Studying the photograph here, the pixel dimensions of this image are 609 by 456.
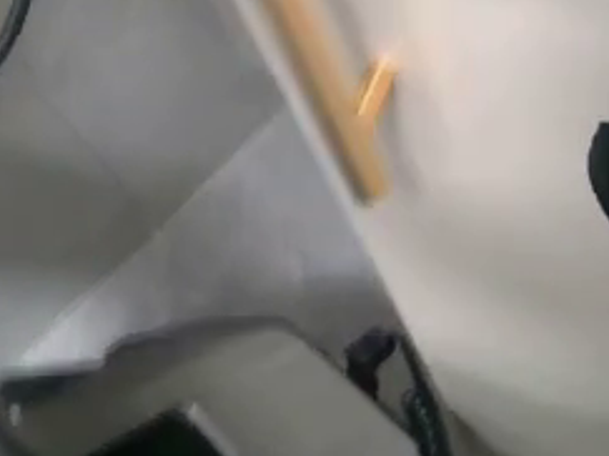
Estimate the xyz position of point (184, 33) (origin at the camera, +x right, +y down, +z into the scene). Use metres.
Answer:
(-0.125, -0.200, 0.831)

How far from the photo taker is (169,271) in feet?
3.200

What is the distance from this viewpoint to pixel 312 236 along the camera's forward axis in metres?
0.932

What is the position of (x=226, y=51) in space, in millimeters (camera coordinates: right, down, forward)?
(-86, -193, 887)

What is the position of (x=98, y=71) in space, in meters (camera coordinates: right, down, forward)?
(-0.203, -0.153, 0.788)

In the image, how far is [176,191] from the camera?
0.974 m

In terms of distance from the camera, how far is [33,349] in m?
0.976

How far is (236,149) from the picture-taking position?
0.987 metres

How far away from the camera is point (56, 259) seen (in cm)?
91.9

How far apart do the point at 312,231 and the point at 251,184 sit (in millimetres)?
108

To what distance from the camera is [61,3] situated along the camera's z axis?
71.4 centimetres

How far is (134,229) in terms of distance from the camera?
3.173ft

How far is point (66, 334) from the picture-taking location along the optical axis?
97.9 centimetres
